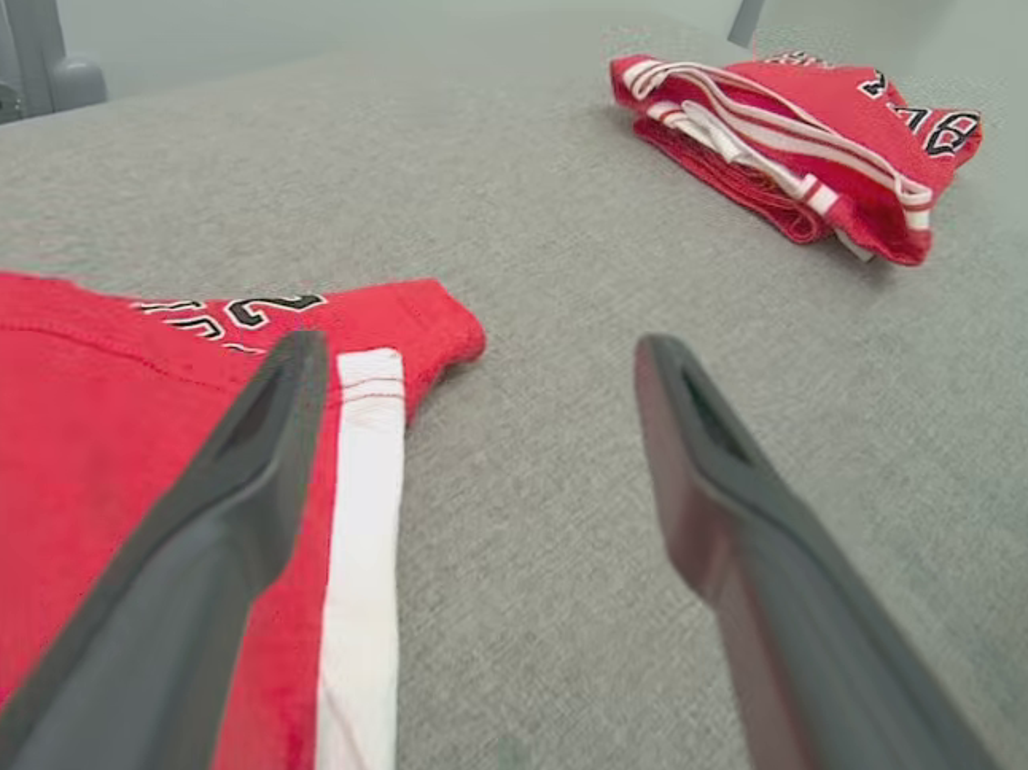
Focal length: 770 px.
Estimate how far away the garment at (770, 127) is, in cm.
37.5
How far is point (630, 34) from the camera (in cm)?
55.6
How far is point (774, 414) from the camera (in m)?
0.288
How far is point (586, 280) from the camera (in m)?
0.322
